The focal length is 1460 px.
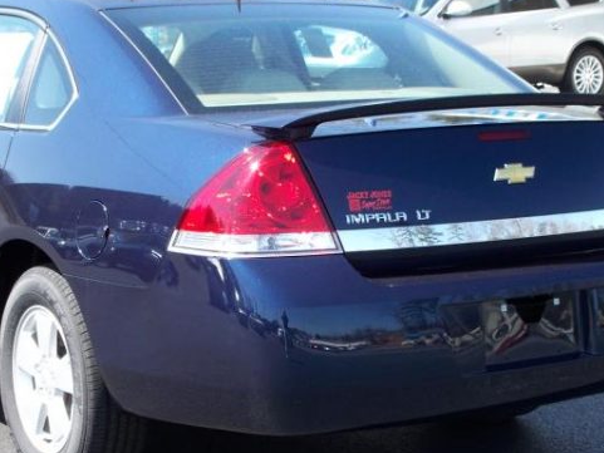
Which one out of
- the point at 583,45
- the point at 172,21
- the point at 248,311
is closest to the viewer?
the point at 248,311

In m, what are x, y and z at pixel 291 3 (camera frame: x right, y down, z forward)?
(-0.04, -0.82, 5.41)

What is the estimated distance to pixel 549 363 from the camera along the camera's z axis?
13.8 ft

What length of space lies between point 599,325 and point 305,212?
38.7 inches

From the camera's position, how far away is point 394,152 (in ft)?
13.5

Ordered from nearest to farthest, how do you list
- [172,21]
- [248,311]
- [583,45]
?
[248,311], [172,21], [583,45]

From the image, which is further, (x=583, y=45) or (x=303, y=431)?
(x=583, y=45)

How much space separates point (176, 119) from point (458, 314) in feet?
3.43

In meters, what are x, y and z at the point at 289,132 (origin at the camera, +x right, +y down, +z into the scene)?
(-0.03, -0.26, 4.04)

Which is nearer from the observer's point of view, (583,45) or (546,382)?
(546,382)

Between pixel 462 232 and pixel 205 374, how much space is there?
0.83m

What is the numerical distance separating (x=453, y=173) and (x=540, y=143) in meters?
0.34

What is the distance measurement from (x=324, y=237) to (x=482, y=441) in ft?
5.54

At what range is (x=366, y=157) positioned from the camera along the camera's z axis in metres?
4.07

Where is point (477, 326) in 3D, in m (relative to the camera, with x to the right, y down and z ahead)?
(0.49, 0.28, 4.07)

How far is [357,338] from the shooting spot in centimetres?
392

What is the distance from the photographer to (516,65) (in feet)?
60.1

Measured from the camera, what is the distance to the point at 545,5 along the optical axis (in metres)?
18.7

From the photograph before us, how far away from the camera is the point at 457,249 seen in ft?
13.6

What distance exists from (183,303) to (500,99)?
46.2 inches

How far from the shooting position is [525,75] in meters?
18.5

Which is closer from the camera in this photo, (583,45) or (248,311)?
(248,311)

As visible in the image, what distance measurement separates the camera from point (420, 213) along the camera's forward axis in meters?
4.09
